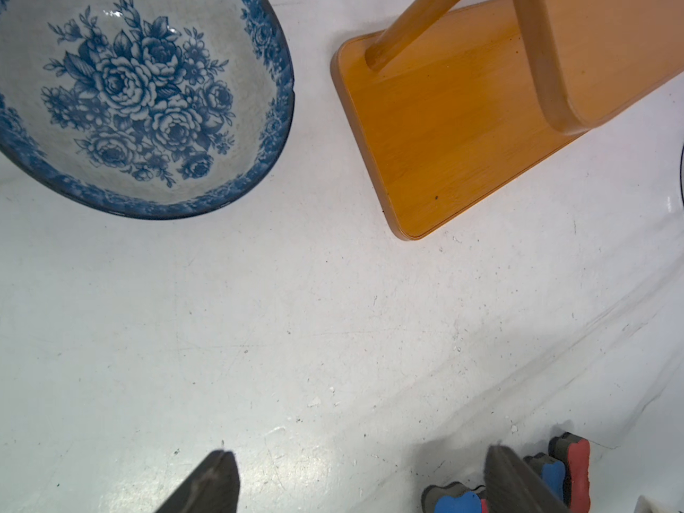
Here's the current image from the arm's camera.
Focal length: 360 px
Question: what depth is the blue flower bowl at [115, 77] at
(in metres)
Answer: 0.18 metres

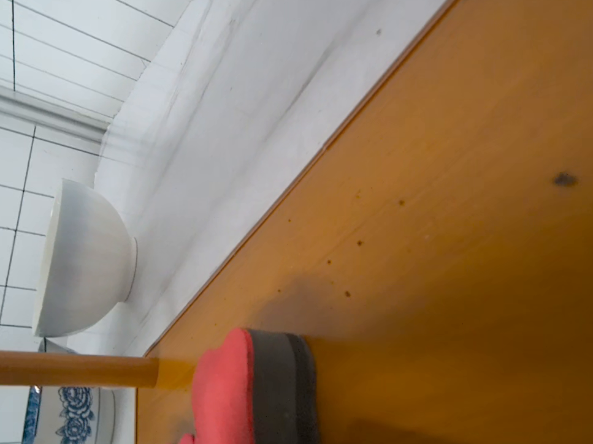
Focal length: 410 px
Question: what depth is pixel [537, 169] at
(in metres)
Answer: 0.08 metres

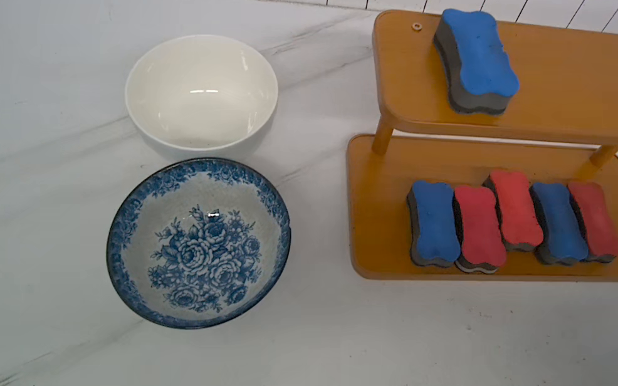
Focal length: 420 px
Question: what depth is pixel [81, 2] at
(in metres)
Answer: 0.47 metres

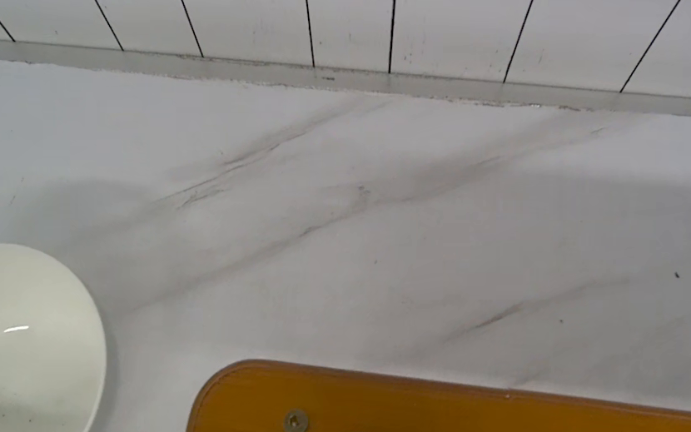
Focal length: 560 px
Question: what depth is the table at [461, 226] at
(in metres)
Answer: 0.33 metres

